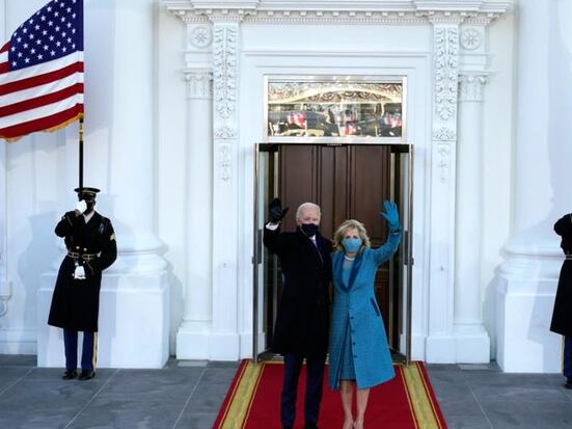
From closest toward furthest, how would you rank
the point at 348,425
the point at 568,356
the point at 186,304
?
the point at 348,425
the point at 568,356
the point at 186,304

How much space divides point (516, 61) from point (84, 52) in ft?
13.6

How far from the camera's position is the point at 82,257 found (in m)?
7.77

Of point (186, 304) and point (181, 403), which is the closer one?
point (181, 403)

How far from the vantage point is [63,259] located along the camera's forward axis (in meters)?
8.00

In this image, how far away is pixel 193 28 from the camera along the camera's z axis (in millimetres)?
8636

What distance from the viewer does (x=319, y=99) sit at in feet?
28.3

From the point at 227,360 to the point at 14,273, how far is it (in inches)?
91.0

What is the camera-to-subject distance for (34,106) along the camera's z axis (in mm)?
7906

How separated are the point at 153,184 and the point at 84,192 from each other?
1.00 metres

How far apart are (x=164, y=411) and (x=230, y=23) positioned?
381 cm

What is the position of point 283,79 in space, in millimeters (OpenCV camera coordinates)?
(-19, -1327, 8630)

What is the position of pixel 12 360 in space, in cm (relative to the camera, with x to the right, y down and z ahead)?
(-263, 141, 859)

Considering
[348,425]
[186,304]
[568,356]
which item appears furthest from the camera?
[186,304]

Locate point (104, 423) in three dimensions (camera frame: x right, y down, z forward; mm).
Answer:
(-1316, 1514, 6435)

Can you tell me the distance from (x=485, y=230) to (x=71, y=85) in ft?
13.7

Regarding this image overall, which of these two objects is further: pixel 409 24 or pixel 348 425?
pixel 409 24

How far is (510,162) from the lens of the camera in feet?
28.2

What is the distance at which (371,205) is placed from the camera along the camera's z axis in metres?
8.62

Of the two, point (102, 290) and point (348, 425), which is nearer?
point (348, 425)

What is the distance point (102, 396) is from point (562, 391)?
3.84 metres

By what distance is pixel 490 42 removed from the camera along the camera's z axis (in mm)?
8588

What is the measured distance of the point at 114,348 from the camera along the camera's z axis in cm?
817
